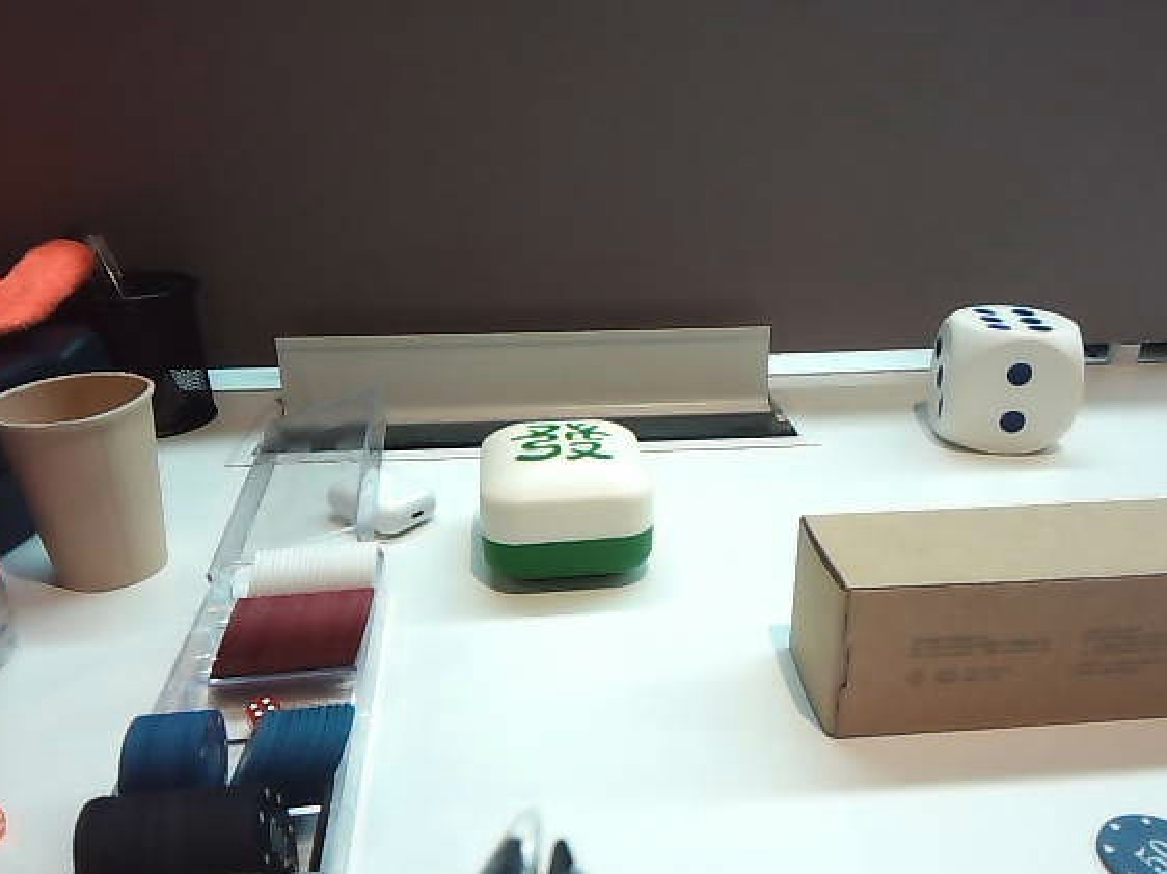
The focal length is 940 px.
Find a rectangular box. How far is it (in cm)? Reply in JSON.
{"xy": [1093, 611], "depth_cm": 36.0}
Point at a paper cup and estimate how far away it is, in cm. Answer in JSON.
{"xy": [77, 434], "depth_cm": 43.2}
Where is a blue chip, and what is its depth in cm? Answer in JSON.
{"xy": [1153, 856], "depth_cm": 31.4}
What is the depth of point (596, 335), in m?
0.70
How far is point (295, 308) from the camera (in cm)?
71.0
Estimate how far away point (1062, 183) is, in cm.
72.0
